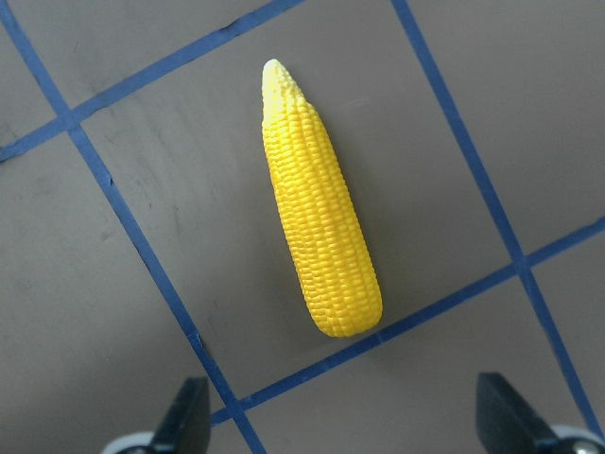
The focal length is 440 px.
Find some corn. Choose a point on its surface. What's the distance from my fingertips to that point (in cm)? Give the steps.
Where the fingertips would meet: pixel (338, 385), depth ≈ 16.0 cm
Corn: pixel (331, 255), depth ≈ 27.1 cm
Ahead = object depth - fingertip depth = 27.1 - 16.0 = 11.1 cm
Right of the fingertips ≈ 0.3 cm
Down from the fingertips ≈ -4.0 cm
Total distance = √(ahead² + right² + down²) = √(11.1² + 0.3² + (-4.0)²) = 11.8 cm
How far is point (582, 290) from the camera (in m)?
0.33
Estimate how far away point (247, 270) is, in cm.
31.8
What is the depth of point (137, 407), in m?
0.33
